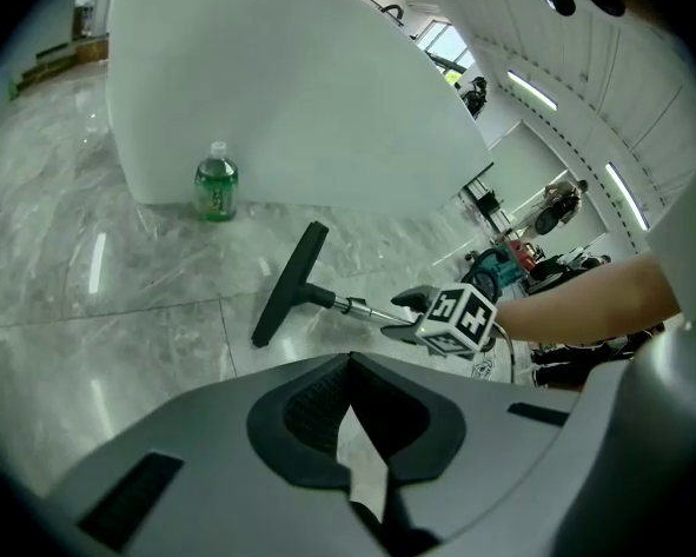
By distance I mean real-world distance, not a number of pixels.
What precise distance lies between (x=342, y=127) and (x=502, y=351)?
160.6 centimetres

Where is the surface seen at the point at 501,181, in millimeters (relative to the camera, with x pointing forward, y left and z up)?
(3279, -3853, 2372)

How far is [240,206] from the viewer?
1.510 feet

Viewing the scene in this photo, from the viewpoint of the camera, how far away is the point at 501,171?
3175 millimetres

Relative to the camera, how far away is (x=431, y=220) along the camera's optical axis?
4.047 ft

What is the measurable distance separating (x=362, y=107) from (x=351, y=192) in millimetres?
314

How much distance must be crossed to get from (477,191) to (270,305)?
5.377 meters

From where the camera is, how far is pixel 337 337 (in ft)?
1.492

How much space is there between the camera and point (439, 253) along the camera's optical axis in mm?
1043

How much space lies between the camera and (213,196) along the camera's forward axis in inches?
12.88

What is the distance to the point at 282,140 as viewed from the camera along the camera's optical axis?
0.354m

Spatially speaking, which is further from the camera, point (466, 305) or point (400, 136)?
point (400, 136)

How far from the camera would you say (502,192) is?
335.3cm

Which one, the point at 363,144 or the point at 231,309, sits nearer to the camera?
the point at 231,309

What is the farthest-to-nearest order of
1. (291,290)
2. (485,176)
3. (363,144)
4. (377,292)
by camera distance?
(485,176) > (377,292) > (363,144) > (291,290)

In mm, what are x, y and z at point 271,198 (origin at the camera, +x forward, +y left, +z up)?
(511, 245, 253)

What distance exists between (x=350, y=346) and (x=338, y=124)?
58.6cm

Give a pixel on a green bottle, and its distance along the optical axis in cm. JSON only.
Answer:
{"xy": [216, 187], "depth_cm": 31.1}
